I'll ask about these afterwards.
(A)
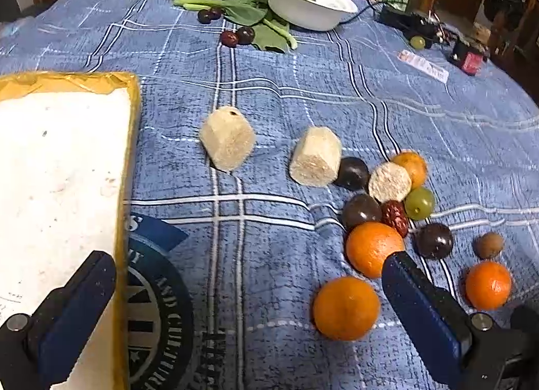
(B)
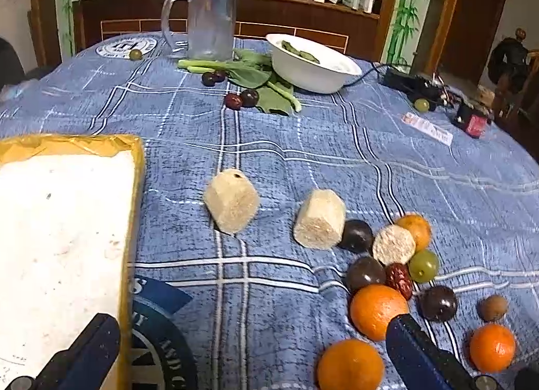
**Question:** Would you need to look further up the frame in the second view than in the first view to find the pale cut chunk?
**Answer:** no

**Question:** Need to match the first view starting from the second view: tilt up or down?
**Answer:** down

